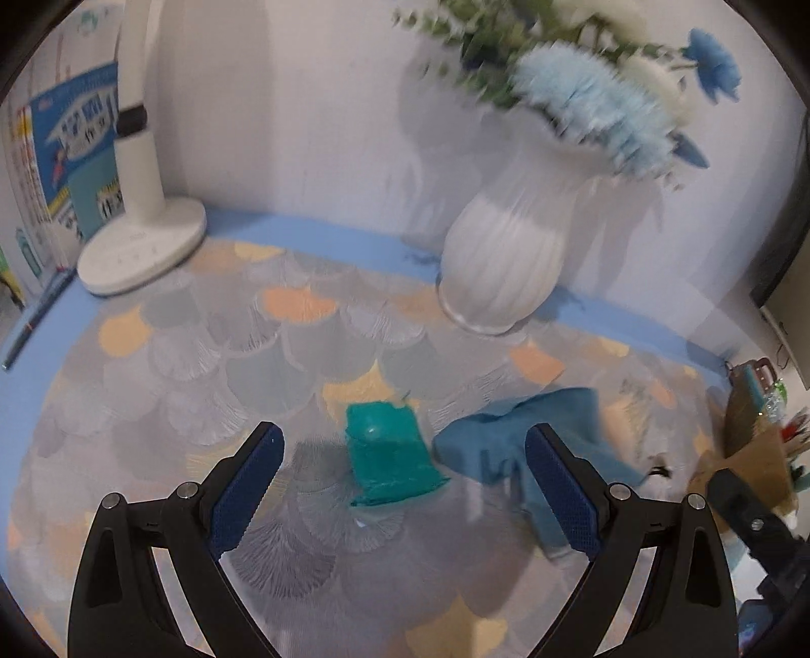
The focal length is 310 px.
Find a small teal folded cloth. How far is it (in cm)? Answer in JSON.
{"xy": [393, 458], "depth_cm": 13.6}
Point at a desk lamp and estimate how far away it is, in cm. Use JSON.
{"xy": [145, 243], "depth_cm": 20.8}
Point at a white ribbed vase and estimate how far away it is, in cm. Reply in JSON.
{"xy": [501, 263], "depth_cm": 19.1}
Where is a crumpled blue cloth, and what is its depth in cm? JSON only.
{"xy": [501, 435], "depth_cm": 16.9}
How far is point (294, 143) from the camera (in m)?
0.24
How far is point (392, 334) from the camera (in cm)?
21.4
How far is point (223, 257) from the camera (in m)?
0.24
